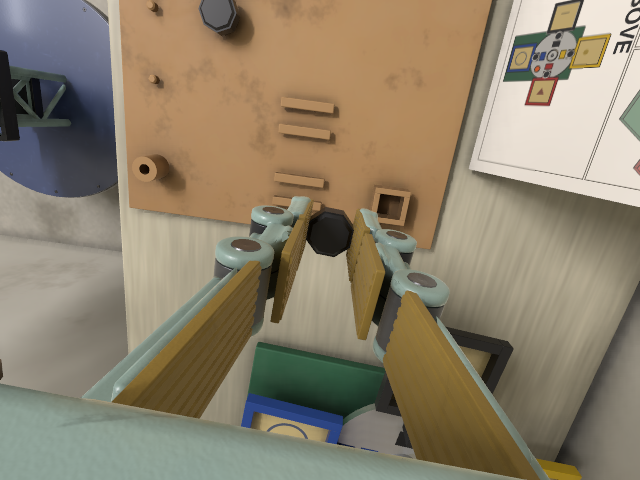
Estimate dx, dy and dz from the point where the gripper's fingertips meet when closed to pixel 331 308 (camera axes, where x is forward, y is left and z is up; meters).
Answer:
(0.176, -0.007, -0.074)

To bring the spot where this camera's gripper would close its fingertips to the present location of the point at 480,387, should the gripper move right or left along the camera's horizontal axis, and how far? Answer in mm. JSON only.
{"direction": "right", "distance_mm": 31}

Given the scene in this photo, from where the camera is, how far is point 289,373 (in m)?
0.389

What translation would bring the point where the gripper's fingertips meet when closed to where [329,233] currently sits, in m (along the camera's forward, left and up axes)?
(0.009, 0.000, 0.004)

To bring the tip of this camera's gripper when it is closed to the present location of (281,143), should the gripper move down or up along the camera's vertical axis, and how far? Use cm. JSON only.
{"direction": "up", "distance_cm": 8.8}

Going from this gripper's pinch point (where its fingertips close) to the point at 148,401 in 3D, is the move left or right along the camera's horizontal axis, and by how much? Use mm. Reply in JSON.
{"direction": "left", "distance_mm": 36}

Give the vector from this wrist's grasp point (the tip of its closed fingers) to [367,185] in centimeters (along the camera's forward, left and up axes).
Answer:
(12.4, -3.9, 5.1)

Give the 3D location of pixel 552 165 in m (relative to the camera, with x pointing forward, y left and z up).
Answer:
(0.253, -0.169, 0.054)

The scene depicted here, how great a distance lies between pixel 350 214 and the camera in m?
0.334

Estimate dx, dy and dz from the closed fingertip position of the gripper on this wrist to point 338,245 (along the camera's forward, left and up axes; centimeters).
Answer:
(1.1, -0.6, -0.3)

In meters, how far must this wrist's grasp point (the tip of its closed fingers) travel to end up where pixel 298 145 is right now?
0.146

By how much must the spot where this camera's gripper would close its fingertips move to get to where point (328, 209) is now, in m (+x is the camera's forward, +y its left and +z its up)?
(0.012, 0.000, 0.019)

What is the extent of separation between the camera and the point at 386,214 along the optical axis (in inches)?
13.03

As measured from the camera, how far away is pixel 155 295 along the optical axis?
1.255 feet

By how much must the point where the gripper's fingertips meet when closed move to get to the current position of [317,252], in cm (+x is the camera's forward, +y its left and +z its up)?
(1.6, 0.7, -0.8)

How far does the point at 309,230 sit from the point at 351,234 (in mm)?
26

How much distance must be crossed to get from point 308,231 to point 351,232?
0.026 m

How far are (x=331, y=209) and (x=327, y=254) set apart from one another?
0.092ft

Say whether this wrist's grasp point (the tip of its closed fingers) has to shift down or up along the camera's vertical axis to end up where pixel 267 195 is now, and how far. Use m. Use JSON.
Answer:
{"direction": "up", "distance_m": 0.043}

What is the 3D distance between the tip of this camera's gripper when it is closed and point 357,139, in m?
0.146
